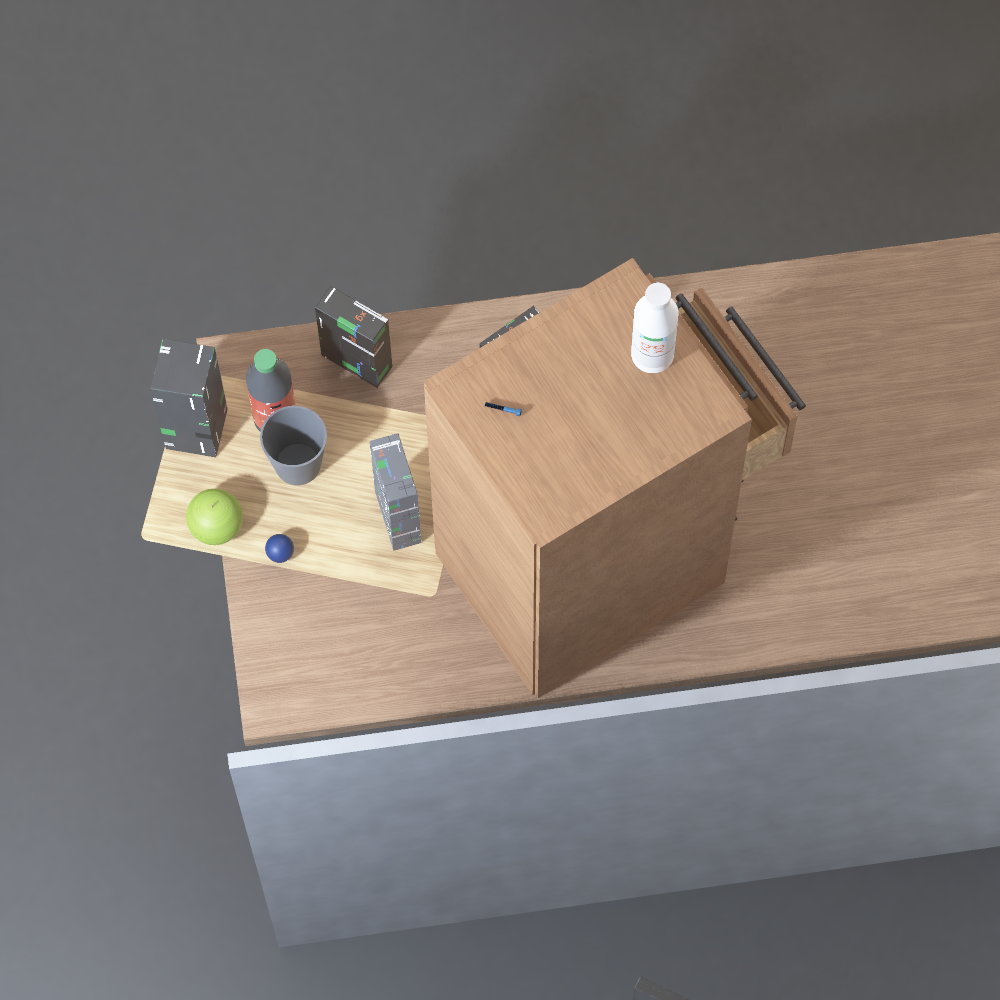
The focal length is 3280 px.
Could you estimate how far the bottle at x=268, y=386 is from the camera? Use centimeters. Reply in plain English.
The picture puts the bottle at x=268, y=386 at a depth of 443 centimetres.
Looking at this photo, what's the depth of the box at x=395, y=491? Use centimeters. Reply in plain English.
From the viewpoint of this photo, the box at x=395, y=491 is 435 centimetres away.
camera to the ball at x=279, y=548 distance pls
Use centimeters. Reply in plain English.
In camera coordinates, the ball at x=279, y=548 has a depth of 447 centimetres.
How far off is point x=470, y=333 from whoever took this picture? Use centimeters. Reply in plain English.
The distance between the lens and point x=470, y=333 is 463 centimetres.
